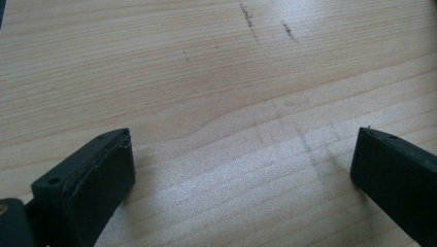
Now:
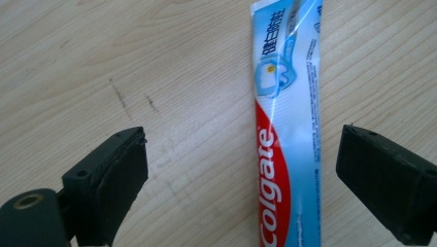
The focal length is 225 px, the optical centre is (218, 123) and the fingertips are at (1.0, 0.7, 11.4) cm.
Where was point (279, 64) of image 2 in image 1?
out of view
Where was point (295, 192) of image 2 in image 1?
out of view
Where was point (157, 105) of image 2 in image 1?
[296, 35]
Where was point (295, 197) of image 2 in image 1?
out of view
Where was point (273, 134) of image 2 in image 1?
out of view
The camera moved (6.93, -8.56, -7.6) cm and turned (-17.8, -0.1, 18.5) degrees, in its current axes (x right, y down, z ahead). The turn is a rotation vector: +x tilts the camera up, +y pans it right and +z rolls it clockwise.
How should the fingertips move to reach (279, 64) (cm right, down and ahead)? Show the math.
Same point in image 1: out of view, so can't triangulate
Depth by eye ≈ 14.3 cm
Right of the camera = (x − centre x) × depth / focal length = (279 − 218) × 14.3 / 225 = 3.9 cm
Down from the camera = (y − centre y) × depth / focal length = (64 − 123) × 14.3 / 225 = -3.7 cm
Offset = (right, down, depth) − fingertips = (3.9, -3.7, 14.3) − (1.0, 0.7, 11.4) = (2.9, -4.4, 2.9) cm
Between the fingers? no
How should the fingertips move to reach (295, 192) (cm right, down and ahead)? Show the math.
Same point in image 1: out of view, so can't triangulate
Depth by eye ≈ 13.5 cm
Right of the camera = (x − centre x) × depth / focal length = (295 − 218) × 13.5 / 225 = 4.6 cm
Down from the camera = (y − centre y) × depth / focal length = (192 − 123) × 13.5 / 225 = 4.1 cm
Offset = (right, down, depth) − fingertips = (4.6, 4.1, 13.5) − (1.0, 0.7, 11.4) = (3.6, 3.4, 2.1) cm
Between the fingers? no
